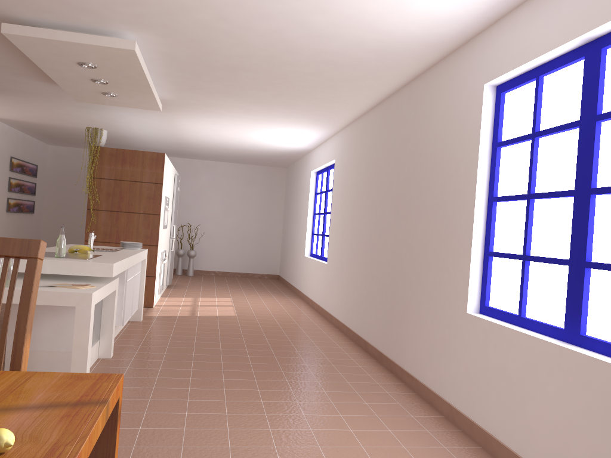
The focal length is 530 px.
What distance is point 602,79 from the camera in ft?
7.98

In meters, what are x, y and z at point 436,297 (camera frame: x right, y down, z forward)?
(0.93, 0.48, 3.75)

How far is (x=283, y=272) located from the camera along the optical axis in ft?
36.9

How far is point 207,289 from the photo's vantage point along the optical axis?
358 inches

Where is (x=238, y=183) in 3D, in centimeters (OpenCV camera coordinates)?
(-147, -99, 1167)

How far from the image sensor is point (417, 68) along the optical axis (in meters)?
4.20

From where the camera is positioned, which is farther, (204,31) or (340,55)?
(340,55)

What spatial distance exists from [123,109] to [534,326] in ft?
18.5

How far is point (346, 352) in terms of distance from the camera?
5121 millimetres

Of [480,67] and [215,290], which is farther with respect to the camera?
[215,290]

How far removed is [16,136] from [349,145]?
6170 millimetres

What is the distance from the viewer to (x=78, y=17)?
3666 mm

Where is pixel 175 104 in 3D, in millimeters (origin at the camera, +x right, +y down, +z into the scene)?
(-1512, -1456, 6164)

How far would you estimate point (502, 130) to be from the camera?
10.9 ft

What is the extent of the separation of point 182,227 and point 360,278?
22.0ft

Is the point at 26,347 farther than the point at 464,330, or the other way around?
the point at 464,330

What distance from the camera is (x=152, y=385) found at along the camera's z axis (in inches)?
143

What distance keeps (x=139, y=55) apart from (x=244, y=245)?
7845 millimetres

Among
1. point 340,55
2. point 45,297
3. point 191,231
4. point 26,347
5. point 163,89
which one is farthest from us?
point 191,231

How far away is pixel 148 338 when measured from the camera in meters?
5.06

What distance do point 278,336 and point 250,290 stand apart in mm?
3929

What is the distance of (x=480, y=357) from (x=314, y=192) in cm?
604

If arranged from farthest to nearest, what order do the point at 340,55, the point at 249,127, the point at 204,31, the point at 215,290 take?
the point at 215,290 → the point at 249,127 → the point at 340,55 → the point at 204,31
